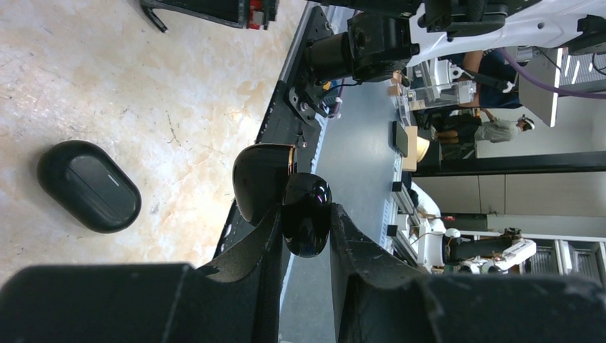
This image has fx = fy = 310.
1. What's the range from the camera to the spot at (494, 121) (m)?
4.032 m
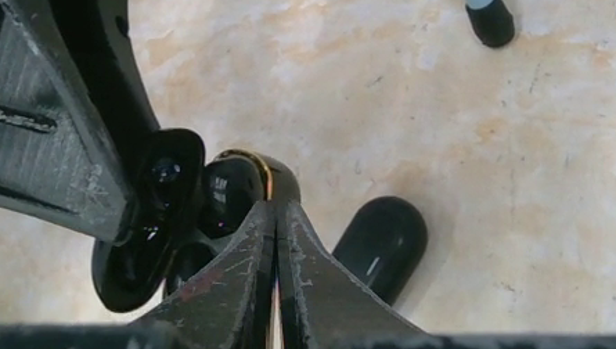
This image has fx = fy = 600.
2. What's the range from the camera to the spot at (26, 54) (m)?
0.164 m
